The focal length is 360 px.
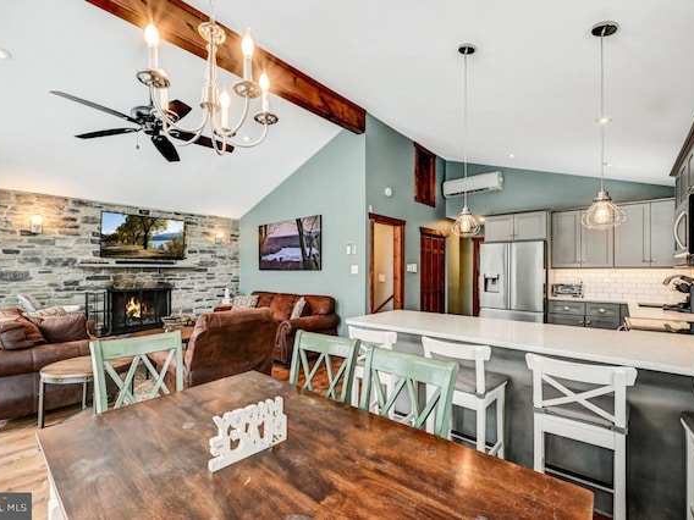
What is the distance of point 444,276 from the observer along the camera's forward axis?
6934 mm

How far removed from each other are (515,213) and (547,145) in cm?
145

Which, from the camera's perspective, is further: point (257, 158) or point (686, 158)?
point (257, 158)

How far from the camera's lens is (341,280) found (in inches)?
209

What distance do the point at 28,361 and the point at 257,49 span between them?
11.2 ft

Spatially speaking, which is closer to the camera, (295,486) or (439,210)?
(295,486)

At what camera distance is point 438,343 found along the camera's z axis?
209 centimetres

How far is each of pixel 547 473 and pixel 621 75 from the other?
264 centimetres

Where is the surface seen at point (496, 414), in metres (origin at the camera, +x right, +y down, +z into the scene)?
(0.95, 0.98, 2.31)

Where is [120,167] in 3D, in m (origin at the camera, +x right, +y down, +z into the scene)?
(-3.24, -1.32, 5.05)

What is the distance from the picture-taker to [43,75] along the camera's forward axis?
10.9 ft

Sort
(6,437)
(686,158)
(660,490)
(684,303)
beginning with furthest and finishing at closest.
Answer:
(684,303), (686,158), (6,437), (660,490)

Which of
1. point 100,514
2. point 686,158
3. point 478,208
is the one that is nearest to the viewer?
point 100,514

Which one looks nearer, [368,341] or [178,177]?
[368,341]

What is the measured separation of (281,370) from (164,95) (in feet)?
11.8

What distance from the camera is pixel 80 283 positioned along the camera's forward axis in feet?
18.0

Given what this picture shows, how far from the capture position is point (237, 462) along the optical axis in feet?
3.69

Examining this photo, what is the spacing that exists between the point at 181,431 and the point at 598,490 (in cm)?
216

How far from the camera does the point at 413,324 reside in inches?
110

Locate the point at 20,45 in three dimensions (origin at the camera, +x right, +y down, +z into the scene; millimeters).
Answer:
(-2740, -1797, 2942)

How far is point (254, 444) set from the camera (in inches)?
46.4

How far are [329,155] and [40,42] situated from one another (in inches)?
136

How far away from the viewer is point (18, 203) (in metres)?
5.00
